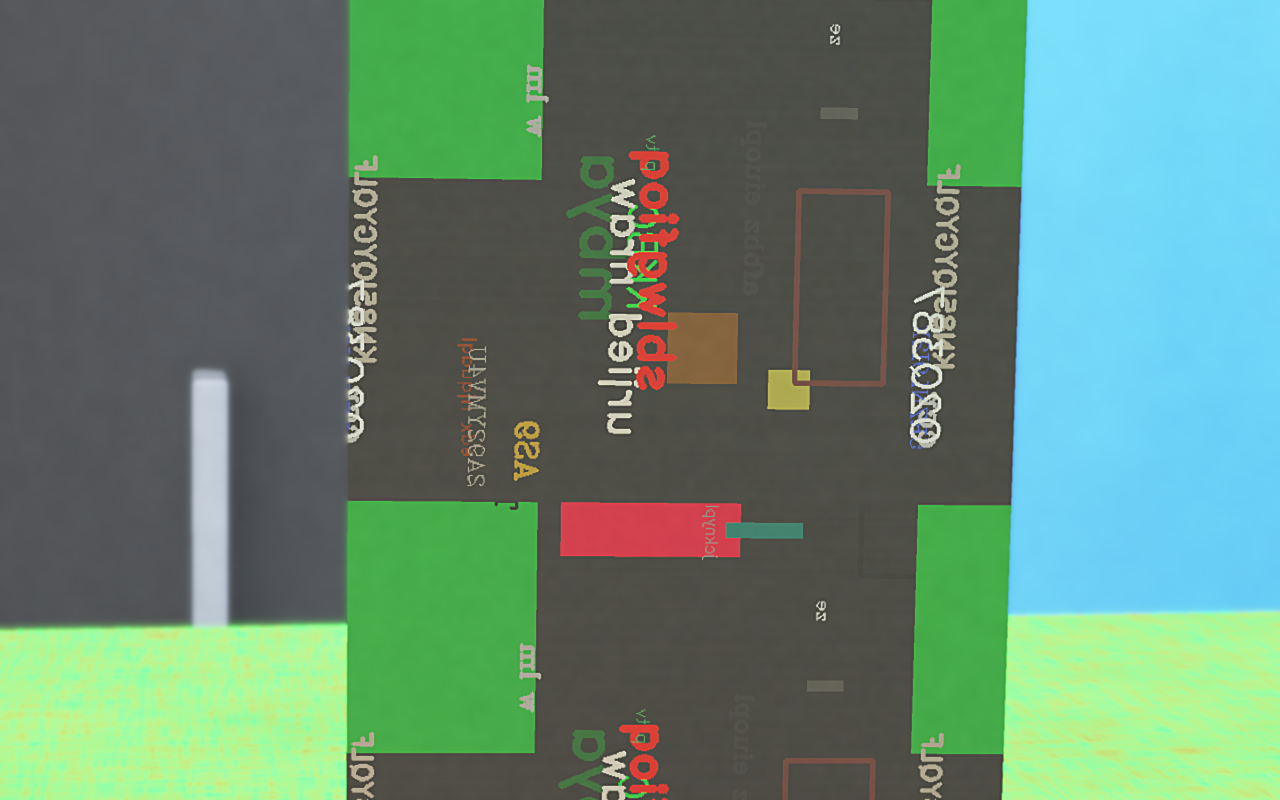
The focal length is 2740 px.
is the point at 91,81 more distant from the lens than the point at 1016,604
Answer yes or no.
Yes.
How far away from the viewer does the point at 327,311 sit, in m? Digits only.
3.53
The point at 332,130 is how far from the camera, in m? Digits only.
3.50
distance from camera to the point at 314,259, in m? Digits only.
3.54
So how far away from us is the point at 1025,564 in this picture, in m? Digits only.
2.40
Not the pixel distance, the real one: how far is the point at 1016,604 from the point at 1025,564, in m? Digits only.
0.04
Need depth of the point at 835,156 from the camera. [m] Digits only.
0.37
Measure the point at 835,156 to the point at 91,81, straight line. [m] Digits only.
3.44
